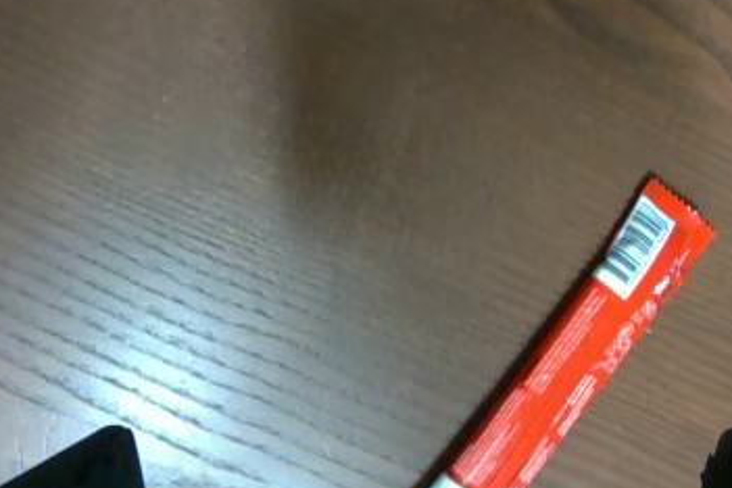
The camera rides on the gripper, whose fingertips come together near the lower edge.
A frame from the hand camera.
How far forward, along the gripper's axis, is the barcode from the tips of the jaws? Use a full sentence.
=> The fingertips would draw even with the barcode after a forward move of 13.7 cm.
Which way to the barcode from the tool tip, left or right? Tell me briefly.
=> The barcode lies to the gripper's right.
